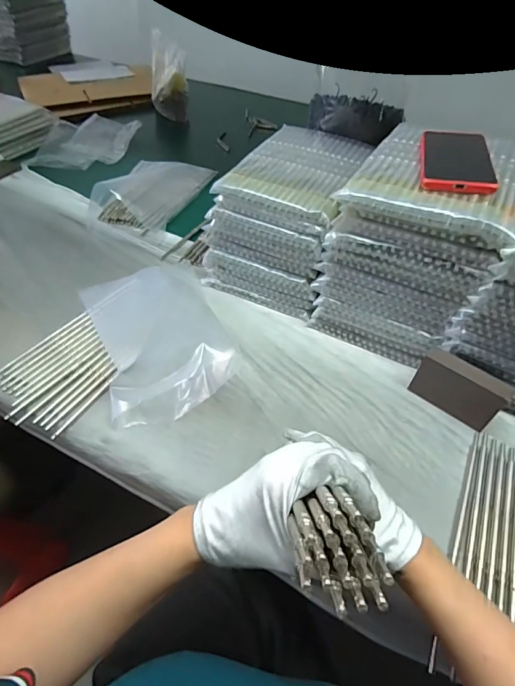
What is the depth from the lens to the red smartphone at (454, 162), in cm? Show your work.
Opposite edges: (419, 168), (494, 168)
Actual span across the line of sight ≈ 9.0 cm
Span in pixels = 494 - 419 = 75 px
Focal length ≈ 400 px
Depth = focal length · actual span / span in pixels = 400 · 9.0 / 75 = 48.0 cm
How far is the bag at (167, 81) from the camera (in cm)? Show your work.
Opposite edges: (168, 39), (169, 120)
Actual span across the line of sight ≈ 22.3 cm
Span in pixels = √((169 - 168)² + (120 - 39)²) = 81 px
Depth = focal length · actual span / span in pixels = 400 · 22.3 / 81 = 110.1 cm
